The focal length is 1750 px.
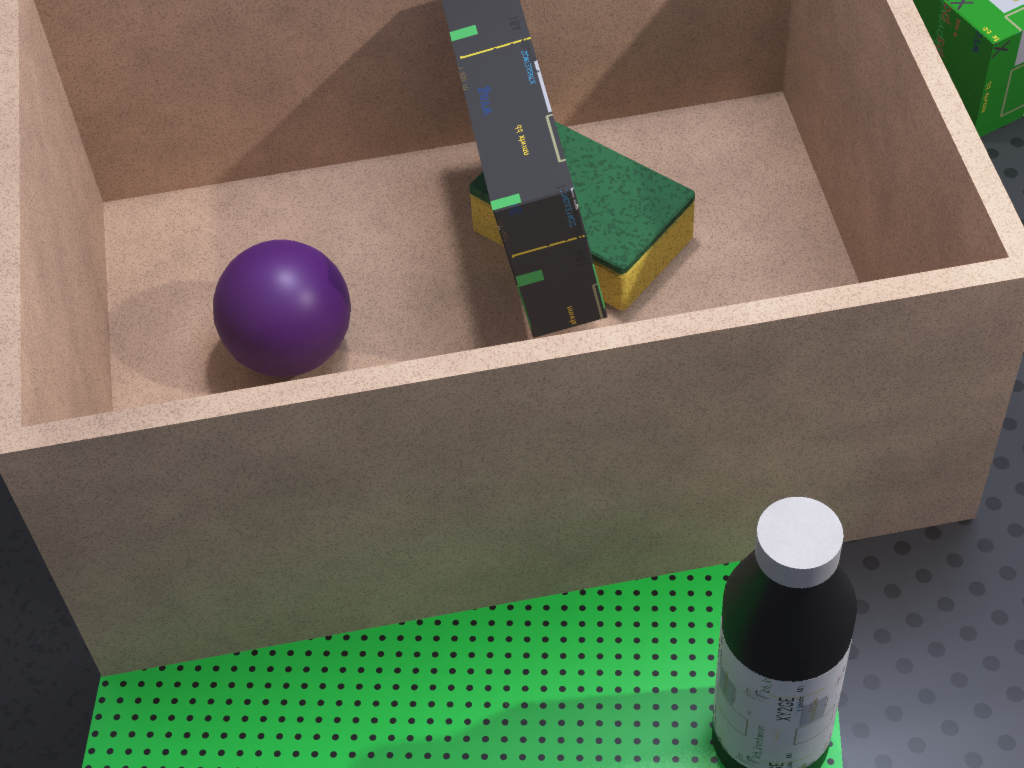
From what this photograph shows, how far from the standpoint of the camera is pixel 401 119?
3.074ft

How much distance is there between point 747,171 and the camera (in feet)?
3.068

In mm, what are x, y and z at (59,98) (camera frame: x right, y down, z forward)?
(-223, -141, 861)

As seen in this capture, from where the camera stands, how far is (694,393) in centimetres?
68.4

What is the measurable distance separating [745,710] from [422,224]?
0.352 m

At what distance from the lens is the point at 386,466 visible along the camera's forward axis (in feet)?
2.251

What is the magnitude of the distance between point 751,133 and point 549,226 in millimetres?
225

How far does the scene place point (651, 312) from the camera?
879 millimetres

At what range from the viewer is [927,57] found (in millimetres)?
740

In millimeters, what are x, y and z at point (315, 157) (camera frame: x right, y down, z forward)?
(-107, -123, 948)

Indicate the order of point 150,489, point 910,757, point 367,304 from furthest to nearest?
point 367,304 > point 910,757 > point 150,489

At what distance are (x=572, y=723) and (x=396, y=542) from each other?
0.110m

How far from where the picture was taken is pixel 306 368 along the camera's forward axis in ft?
2.758

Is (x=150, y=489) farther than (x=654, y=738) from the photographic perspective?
No

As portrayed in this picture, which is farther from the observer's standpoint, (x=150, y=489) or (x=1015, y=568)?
(x=1015, y=568)

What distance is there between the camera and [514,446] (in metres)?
0.691

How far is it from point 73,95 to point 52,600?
1085 millimetres
